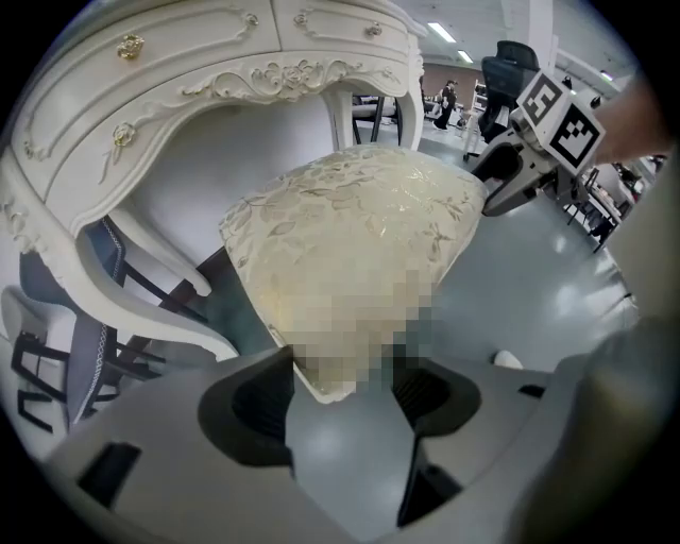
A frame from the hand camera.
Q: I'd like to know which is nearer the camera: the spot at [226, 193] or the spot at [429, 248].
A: The spot at [429, 248]
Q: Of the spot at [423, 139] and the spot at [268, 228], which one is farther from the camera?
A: The spot at [423, 139]
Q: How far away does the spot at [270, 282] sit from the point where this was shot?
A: About 0.095 meters
